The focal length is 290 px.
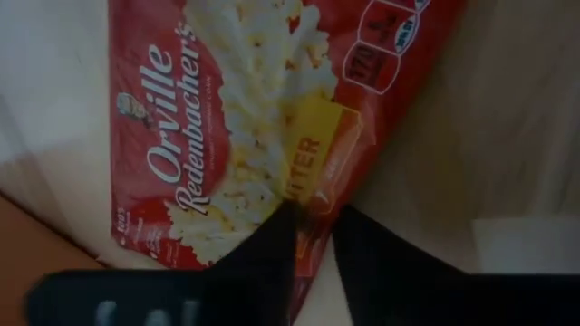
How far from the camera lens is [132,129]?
120 millimetres

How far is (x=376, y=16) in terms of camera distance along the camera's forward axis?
0.074 meters

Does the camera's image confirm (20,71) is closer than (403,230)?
No

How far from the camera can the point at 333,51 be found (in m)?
0.081

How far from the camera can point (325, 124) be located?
3.57 inches

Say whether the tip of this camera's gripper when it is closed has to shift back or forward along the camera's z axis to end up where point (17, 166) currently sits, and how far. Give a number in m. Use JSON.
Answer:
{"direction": "forward", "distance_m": 0.054}

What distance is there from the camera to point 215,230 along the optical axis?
0.122 meters

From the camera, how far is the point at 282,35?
86mm

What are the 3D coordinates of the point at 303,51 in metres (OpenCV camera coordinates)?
(0.003, -0.033, 0.084)

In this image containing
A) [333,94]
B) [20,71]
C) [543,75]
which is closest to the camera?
[543,75]

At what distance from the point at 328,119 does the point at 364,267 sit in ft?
0.142

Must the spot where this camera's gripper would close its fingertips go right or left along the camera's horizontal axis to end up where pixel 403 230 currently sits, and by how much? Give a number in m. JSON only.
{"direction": "right", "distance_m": 0.024}

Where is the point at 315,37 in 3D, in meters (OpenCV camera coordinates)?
(0.007, -0.036, 0.082)

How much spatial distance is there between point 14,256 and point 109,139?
115mm

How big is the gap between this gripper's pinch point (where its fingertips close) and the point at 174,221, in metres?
0.065

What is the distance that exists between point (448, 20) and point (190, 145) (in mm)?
91

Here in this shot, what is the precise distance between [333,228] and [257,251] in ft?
0.133

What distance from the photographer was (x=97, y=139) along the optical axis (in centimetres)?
13.3

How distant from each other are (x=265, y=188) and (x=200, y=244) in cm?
4.5

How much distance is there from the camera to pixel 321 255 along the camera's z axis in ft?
0.349

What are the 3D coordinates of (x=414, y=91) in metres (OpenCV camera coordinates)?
(0.033, -0.020, 0.080)

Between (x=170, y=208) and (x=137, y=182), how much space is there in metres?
0.020

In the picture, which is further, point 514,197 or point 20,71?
point 20,71

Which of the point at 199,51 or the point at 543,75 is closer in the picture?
the point at 543,75

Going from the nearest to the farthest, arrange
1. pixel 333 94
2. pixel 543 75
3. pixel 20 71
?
pixel 543 75, pixel 333 94, pixel 20 71

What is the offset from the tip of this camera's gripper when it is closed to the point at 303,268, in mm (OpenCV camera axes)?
(-6, 20, 0)

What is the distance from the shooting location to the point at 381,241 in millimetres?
72
